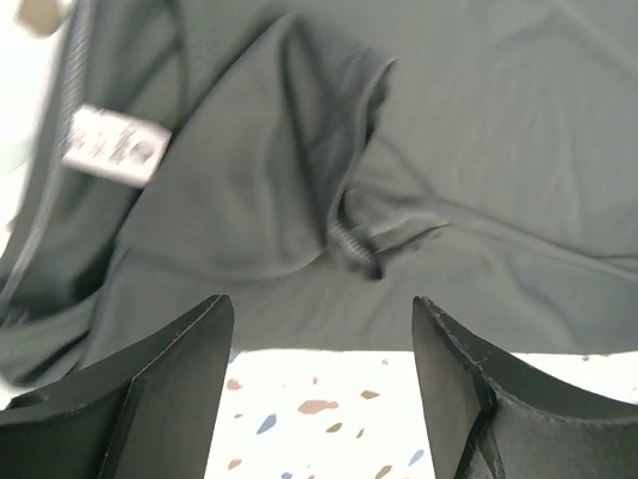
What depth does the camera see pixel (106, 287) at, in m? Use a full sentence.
From the viewpoint of this photo, pixel (106, 287) is 0.204 metres away.

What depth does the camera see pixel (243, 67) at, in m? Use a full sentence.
From the viewpoint of this photo, pixel (243, 67) is 0.198 metres away.

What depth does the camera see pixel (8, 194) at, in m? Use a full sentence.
From the viewpoint of this photo, pixel (8, 194) is 0.176 metres away.

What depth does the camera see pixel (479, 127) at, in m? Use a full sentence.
From the viewpoint of this photo, pixel (479, 127) is 0.273 metres away.

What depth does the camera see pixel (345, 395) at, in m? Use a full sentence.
From the viewpoint of this photo, pixel (345, 395) is 0.299 metres away.

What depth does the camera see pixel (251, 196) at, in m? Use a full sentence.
From the viewpoint of this photo, pixel (251, 196) is 0.221 metres away.

